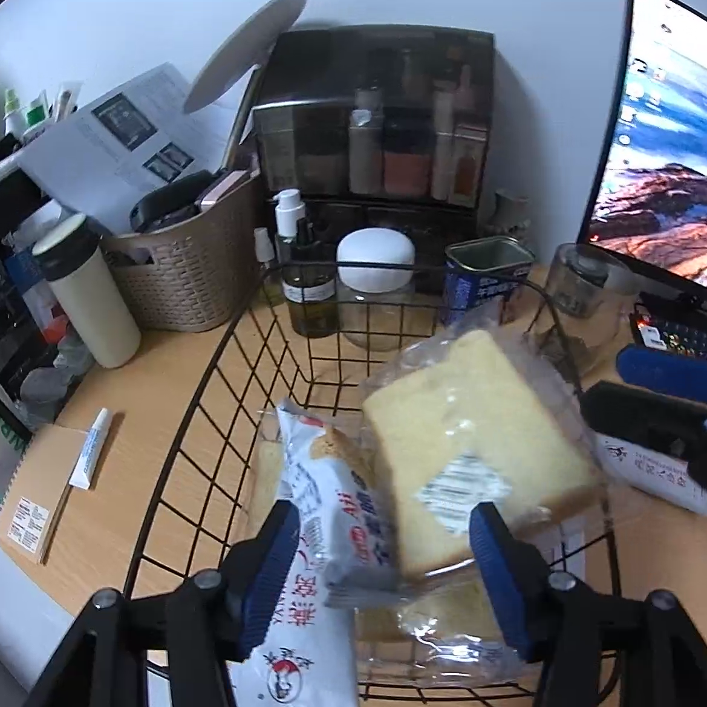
Treating the picture as a map oriented with north at the top, which is further south: the bagged bread slice near 462,427 or the jar near 374,299?
Answer: The bagged bread slice.
If the bagged bread slice near 462,427 is ranked as less distant from the camera than the jar near 374,299, is that ranking correct or wrong?
Answer: Correct.
If the wrist turned the camera away from the bagged bread slice near 462,427, would it be turning right or left?
Answer: Left.
